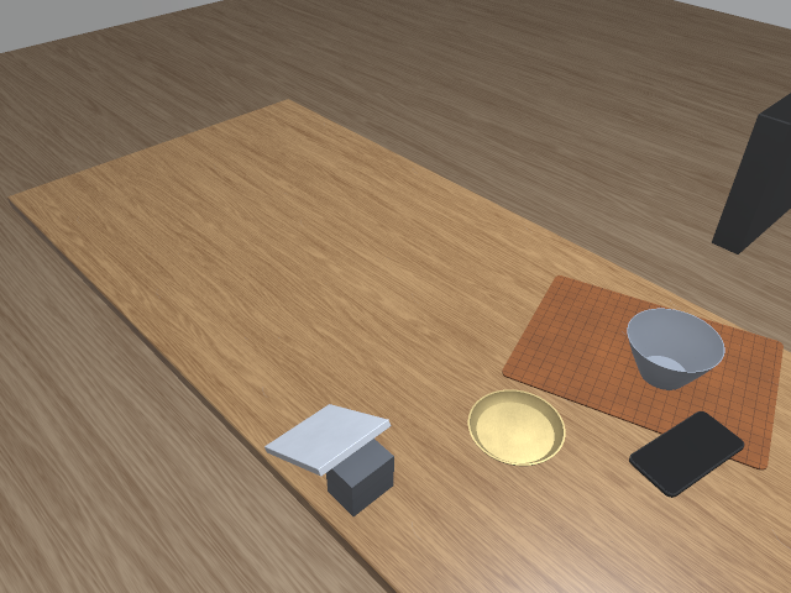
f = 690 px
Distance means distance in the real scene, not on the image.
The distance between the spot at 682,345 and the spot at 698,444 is 18 cm.
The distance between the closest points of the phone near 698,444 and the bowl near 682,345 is 4 cm.
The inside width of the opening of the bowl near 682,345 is 13 cm.
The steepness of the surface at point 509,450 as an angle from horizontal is 0°.
